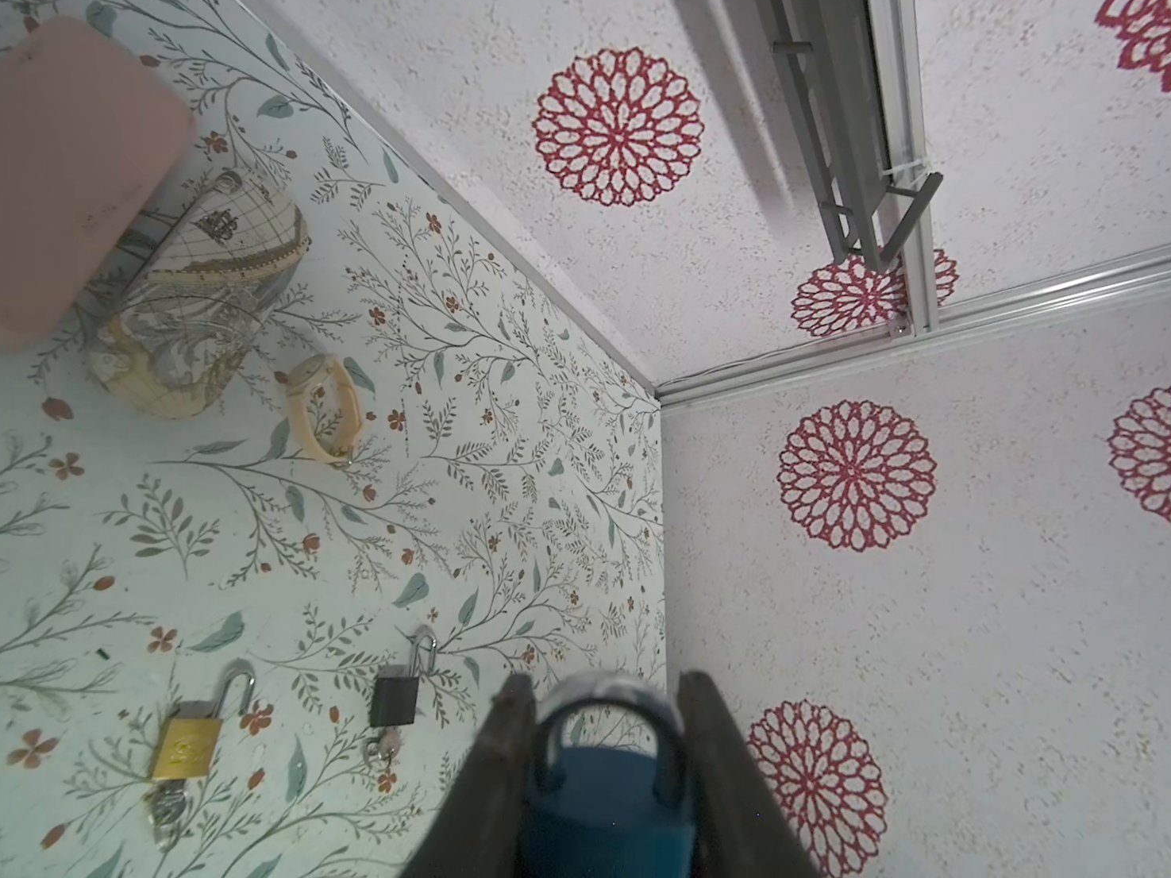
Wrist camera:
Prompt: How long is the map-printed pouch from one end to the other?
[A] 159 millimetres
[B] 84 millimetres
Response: A

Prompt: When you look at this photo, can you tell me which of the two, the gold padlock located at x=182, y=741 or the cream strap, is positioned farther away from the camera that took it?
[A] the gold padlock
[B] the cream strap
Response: B

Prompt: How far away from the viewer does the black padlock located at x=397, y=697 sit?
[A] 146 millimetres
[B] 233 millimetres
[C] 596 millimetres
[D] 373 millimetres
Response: D

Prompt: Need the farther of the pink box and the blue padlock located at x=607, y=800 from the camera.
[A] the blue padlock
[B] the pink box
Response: B

